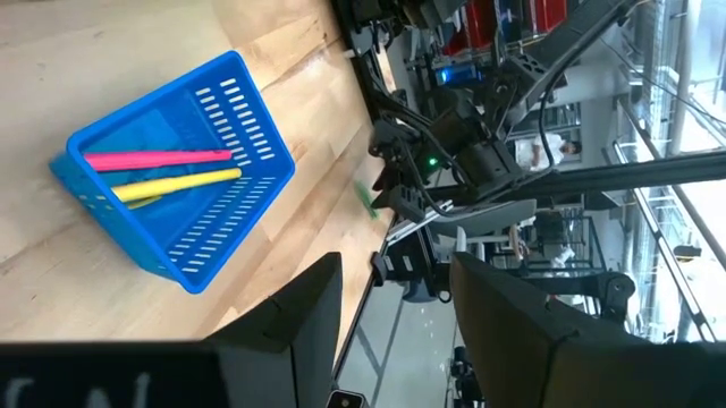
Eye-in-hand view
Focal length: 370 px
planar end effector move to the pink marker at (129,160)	Left: 6.6 inches / up: 0.1 inches
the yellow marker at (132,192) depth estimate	9.6 inches
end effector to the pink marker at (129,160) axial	5.5 inches
